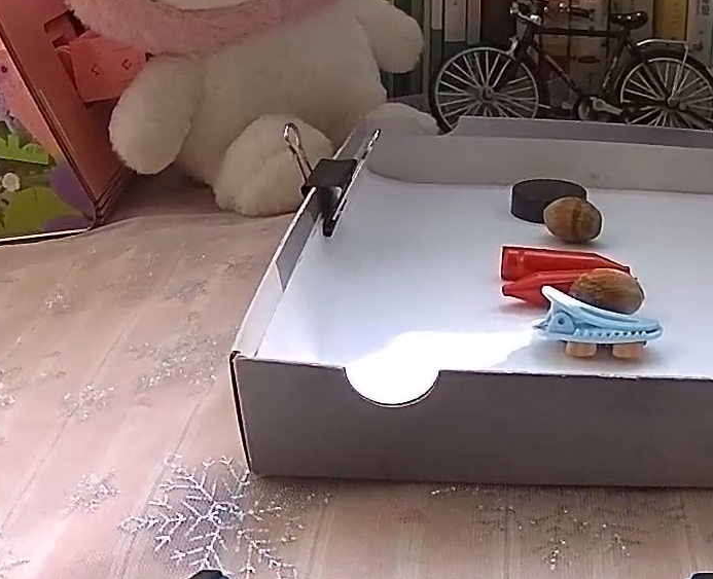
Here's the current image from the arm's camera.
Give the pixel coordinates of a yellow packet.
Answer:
This photo doesn't show any yellow packet.
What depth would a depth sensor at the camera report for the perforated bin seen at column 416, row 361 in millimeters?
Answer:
The camera can't see the perforated bin from here.
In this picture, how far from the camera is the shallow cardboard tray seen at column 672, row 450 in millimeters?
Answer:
168 mm
